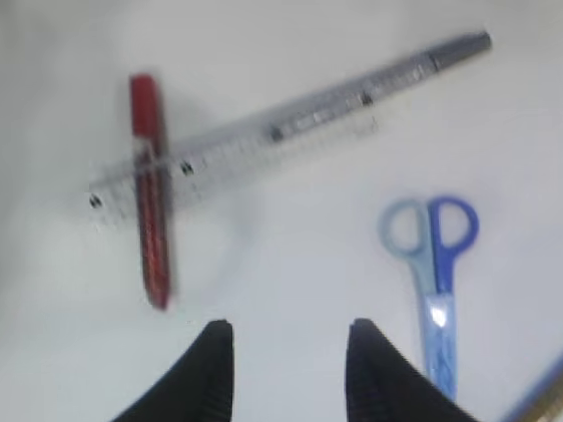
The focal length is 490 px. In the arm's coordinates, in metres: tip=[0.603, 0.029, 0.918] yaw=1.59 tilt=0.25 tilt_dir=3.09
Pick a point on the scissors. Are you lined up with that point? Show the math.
Scissors: at (432, 260)
Where the gripper would land: (283, 249)
Error right in the image ≈ 0.082 m
Error up in the image ≈ -0.006 m
Image right, in the arm's axes = (cos(yaw), sin(yaw)) = (cos(1.59), sin(1.59)) = (-0.019, 1.000)
Image up, in the arm's axes = (-sin(yaw), cos(yaw)) = (-1.000, -0.019)
Move = error right × image right + error up × image up = 0.082 × (-0.019, 1.000) + (-0.006) × (-1.000, -0.019) = (0.004, 0.082) m
Goal = tip + move = (0.603, 0.029) + (0.004, 0.082) = (0.607, 0.111) m
Length of the move = √(0.004² + 0.082²) = 0.082 m
Lined up (within 0.02 m)? 0.082 ≥ 0.02, so no
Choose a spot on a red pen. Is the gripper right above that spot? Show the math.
Red pen: at (151, 180)
Where the gripper would land: (283, 249)
Error right in the image ≈ -0.070 m
Error up in the image ≈ 0.037 m
Image right, in the arm's axes = (cos(yaw), sin(yaw)) = (cos(1.59), sin(1.59)) = (-0.019, 1.000)
Image up, in the arm's axes = (-sin(yaw), cos(yaw)) = (-1.000, -0.019)
Move = error right × image right + error up × image up = -0.070 × (-0.019, 1.000) + 0.037 × (-1.000, -0.019) = (-0.036, -0.071) m
Goal = tip + move = (0.603, 0.029) + (-0.036, -0.071) = (0.567, -0.042) m
Length of the move = √((-0.036)² + (-0.071)²) = 0.080 m
Lined up (within 0.02 m)? 0.080 ≥ 0.02, so no
